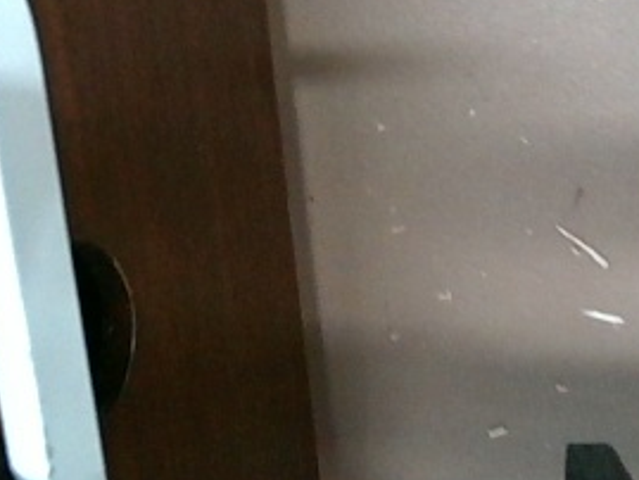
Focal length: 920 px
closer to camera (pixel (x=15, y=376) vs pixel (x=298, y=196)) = Pixel (x=15, y=376)
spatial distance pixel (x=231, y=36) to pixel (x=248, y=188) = 42 mm
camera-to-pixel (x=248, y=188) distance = 258 mm
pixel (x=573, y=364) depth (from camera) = 270 mm
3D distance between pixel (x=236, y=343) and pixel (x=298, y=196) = 56 mm
